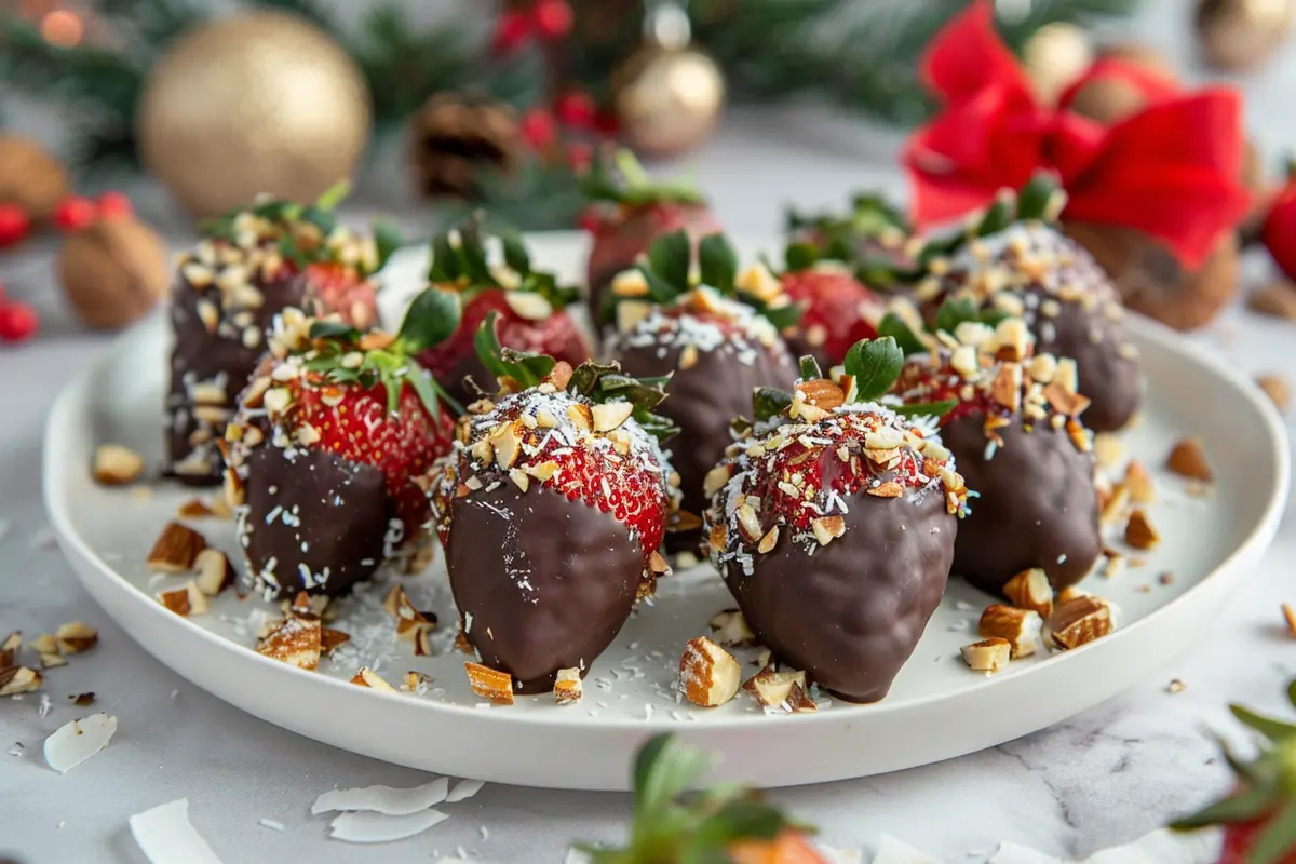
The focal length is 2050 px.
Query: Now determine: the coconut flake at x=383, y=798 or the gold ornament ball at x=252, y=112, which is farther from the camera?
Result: Of the pair the coconut flake at x=383, y=798 and the gold ornament ball at x=252, y=112, the one farther out is the gold ornament ball.
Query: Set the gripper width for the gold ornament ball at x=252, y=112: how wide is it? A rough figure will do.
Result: The gold ornament ball at x=252, y=112 measures 60 millimeters across.
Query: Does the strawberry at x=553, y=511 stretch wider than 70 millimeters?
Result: nope
